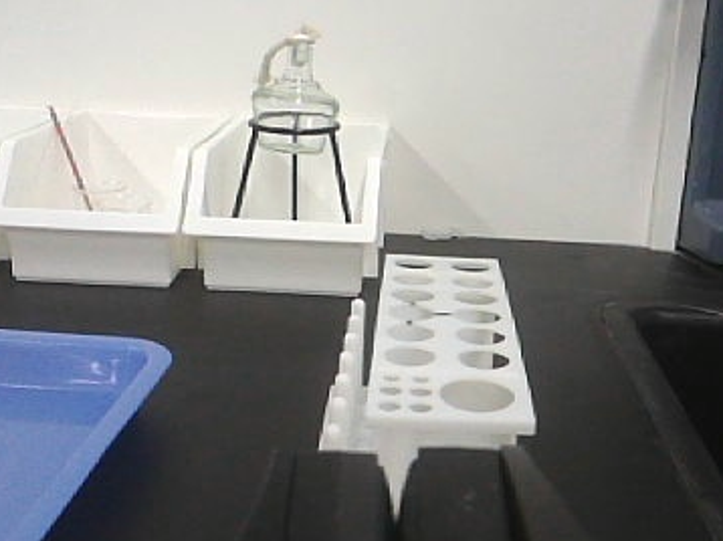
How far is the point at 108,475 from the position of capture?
1.751 feet

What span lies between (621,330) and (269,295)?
280 millimetres

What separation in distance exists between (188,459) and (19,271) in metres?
0.35

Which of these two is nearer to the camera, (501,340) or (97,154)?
(501,340)

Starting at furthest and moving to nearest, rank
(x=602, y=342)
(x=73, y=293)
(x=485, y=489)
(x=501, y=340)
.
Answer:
1. (x=73, y=293)
2. (x=602, y=342)
3. (x=501, y=340)
4. (x=485, y=489)

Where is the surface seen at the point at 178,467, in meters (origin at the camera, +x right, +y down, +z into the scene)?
(-0.098, 0.106, 0.543)

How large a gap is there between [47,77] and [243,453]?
22.71 inches

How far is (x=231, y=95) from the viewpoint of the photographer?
3.246ft

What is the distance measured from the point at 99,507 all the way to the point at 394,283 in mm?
189

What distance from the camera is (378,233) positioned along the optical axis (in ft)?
2.68

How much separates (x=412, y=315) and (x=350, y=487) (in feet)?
1.31

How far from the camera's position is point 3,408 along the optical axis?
0.60 meters

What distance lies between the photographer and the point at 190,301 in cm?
79.6

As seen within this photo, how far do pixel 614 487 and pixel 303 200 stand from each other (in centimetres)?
50.3

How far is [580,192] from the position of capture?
995 millimetres

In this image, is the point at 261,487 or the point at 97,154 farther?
the point at 97,154

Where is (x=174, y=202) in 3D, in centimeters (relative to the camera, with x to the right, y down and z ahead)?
(-14.8, -5.3, 80.0)

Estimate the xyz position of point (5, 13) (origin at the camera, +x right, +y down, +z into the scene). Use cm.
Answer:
(-34.2, -24.8, 97.8)

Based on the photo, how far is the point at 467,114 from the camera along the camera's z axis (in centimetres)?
97.8

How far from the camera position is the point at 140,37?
3.204 feet

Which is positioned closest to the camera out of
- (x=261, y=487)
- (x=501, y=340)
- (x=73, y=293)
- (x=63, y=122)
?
(x=501, y=340)

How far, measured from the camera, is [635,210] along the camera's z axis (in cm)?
99.6
